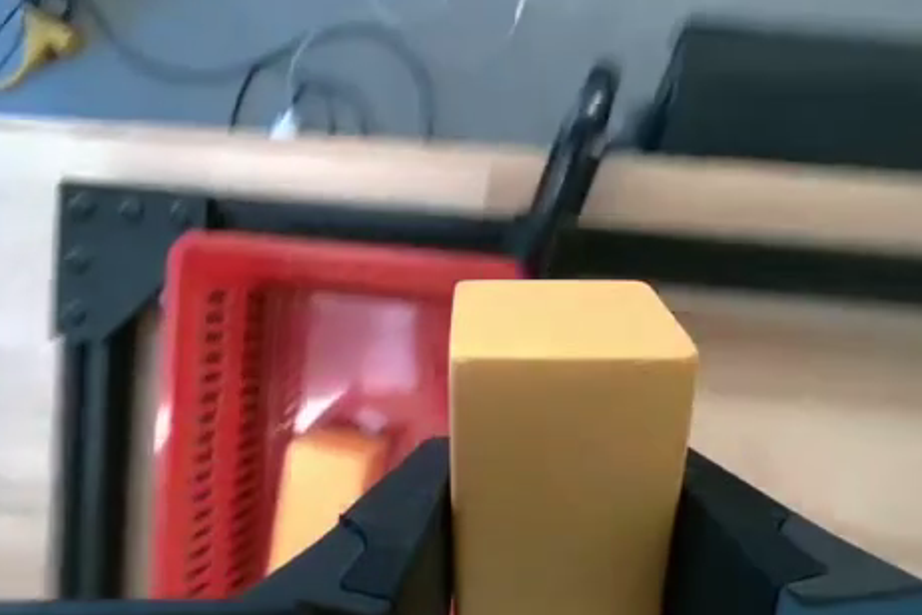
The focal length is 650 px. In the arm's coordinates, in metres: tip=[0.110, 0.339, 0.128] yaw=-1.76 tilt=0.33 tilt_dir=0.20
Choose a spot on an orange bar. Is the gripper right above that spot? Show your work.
Orange bar: pixel (567, 472)
Spot straight below the gripper: (547, 470)
Gap right in the image ~ 0.004 m
Gap up in the image ~ 0.007 m
Image right, in the arm's axes = (cos(yaw), sin(yaw)) = (cos(-1.76), sin(-1.76)) = (-0.188, -0.982)
Image up, in the arm's axes = (-sin(yaw), cos(yaw)) = (0.982, -0.188)
Move = gap right * image right + gap up * image up = 0.004 * (-0.188, -0.982) + 0.007 * (0.982, -0.188) = (0.006, -0.005) m
New position = tip + move = (0.110, 0.339) + (0.006, -0.005) = (0.116, 0.334) m
Distance to move = sqrt(0.006**2 + (-0.005)**2) = 0.008 m
Lined up (within 0.02 m)? 0.008 < 0.02, so yes
